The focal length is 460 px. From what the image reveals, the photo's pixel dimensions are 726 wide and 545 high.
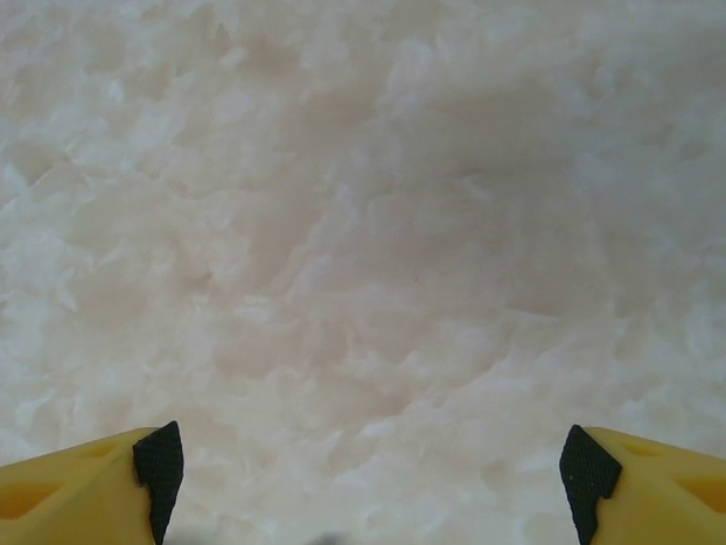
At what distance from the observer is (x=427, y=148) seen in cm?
22.6

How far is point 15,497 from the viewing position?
0.230ft

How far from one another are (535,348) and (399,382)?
6.1cm

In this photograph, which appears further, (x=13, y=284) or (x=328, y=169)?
(x=13, y=284)

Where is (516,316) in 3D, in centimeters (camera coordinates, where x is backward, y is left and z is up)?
(-20.0, -6.7, -1.9)

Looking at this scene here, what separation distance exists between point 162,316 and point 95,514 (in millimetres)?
186

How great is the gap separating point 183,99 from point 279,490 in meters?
0.219

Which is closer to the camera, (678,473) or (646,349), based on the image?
(678,473)

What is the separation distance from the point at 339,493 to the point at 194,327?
4.29 inches

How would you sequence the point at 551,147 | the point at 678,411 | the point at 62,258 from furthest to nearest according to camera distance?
the point at 62,258
the point at 551,147
the point at 678,411

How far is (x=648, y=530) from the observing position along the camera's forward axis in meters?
0.067

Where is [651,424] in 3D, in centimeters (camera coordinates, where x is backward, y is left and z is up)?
(-18.0, -11.5, -6.1)

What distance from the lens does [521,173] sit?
0.212 meters

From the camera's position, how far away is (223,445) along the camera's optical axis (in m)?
0.221

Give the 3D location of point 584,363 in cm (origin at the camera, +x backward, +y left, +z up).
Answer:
(-19.0, -9.3, -3.8)

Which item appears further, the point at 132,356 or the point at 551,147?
the point at 132,356

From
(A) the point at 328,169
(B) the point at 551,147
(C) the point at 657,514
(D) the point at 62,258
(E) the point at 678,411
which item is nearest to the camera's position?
(C) the point at 657,514

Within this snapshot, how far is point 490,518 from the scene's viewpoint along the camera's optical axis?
7.36 inches

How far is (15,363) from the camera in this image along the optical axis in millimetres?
260

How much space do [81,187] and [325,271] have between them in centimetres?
16.5

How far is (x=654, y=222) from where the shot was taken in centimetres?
19.4

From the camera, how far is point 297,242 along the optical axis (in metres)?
0.233

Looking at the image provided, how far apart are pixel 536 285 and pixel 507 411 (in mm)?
56
